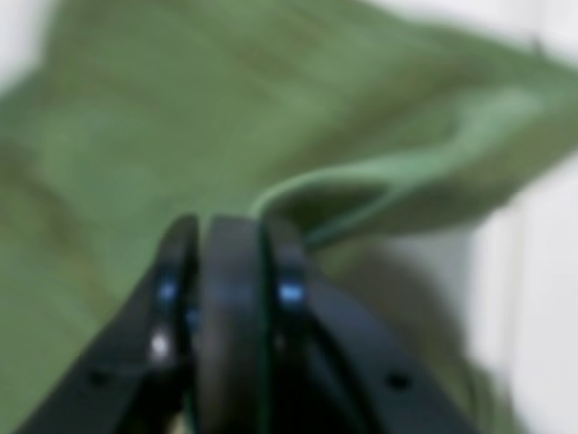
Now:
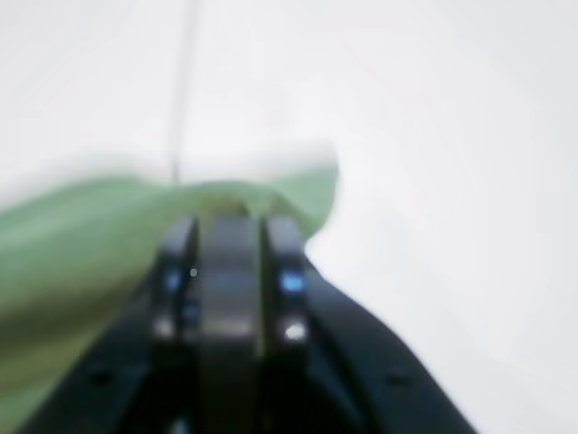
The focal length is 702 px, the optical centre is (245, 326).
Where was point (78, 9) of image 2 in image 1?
out of view
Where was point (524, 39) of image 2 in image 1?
out of view
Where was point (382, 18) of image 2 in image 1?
out of view
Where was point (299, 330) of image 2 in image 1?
on the gripper
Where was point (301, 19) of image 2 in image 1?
out of view
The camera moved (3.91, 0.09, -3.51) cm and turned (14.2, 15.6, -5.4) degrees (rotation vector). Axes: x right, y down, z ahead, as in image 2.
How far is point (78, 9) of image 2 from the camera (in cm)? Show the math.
In image 1: out of view, so can't triangulate
Depth ≈ 22.3 cm
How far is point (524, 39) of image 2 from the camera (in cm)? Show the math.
In image 1: out of view, so can't triangulate
Depth ≈ 23.1 cm
